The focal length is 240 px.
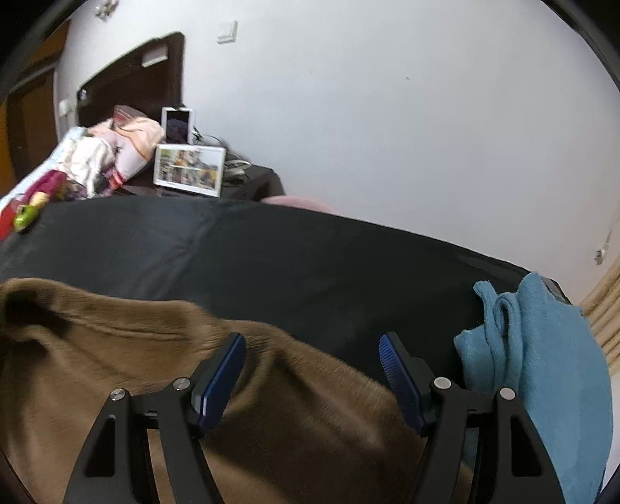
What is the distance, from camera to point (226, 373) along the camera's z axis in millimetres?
86

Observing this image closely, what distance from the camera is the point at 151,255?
212mm

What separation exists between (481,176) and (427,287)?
562mm

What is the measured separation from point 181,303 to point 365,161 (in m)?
0.680

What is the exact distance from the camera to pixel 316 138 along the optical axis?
0.671 meters

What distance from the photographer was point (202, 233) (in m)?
0.244

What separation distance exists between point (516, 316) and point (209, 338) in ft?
0.739

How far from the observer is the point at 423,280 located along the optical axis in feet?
0.786

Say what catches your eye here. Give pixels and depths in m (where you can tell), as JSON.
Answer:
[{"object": "fleece", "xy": [291, 407], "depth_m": 0.124}, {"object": "blue cloth", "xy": [543, 357]}]

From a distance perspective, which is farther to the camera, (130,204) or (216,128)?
(216,128)

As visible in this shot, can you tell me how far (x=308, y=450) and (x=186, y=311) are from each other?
0.384ft

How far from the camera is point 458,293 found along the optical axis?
0.233m

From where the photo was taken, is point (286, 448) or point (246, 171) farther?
point (246, 171)

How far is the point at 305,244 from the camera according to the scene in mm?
253

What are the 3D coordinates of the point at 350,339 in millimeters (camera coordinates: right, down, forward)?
(30, 52, 185)

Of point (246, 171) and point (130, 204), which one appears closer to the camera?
point (130, 204)

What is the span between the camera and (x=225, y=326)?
145 mm

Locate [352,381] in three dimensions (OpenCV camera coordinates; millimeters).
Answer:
(23, 63, 130)
